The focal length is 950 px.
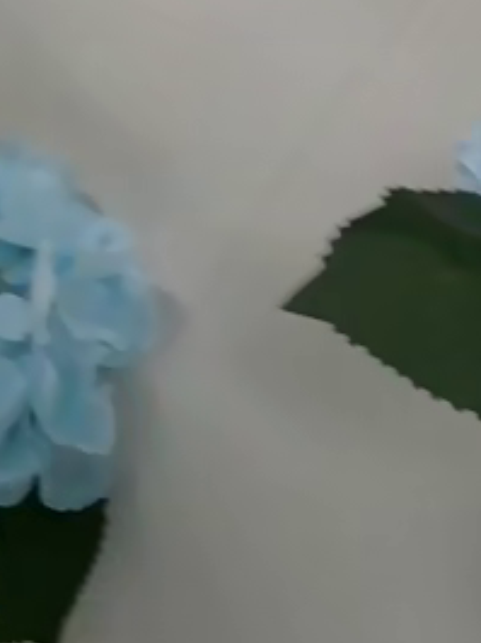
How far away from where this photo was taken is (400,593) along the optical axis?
315 millimetres

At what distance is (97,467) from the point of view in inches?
14.37

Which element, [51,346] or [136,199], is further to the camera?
[136,199]

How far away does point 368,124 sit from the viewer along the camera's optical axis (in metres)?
0.353

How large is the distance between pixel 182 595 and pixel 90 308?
0.108 meters

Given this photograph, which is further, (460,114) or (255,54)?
(255,54)

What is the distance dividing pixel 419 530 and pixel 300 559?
0.143ft

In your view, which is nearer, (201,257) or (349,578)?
(349,578)

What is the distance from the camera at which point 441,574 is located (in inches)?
12.16

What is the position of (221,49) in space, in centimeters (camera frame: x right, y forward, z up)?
(-0.8, 39.7, 11.6)

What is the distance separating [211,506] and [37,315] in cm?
9.3

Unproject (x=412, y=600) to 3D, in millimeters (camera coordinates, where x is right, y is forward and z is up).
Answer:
(55, 313, -88)

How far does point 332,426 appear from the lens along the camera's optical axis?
13.28 inches

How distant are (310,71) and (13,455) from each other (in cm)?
18.2

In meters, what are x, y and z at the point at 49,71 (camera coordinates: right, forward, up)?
(-0.090, 0.447, 0.119)

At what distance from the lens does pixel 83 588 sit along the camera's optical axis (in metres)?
0.377

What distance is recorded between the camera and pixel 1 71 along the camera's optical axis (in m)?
0.463

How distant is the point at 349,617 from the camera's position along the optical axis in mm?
322

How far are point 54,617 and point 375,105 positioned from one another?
0.225m

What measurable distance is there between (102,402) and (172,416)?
27 mm

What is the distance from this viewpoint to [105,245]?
1.287ft
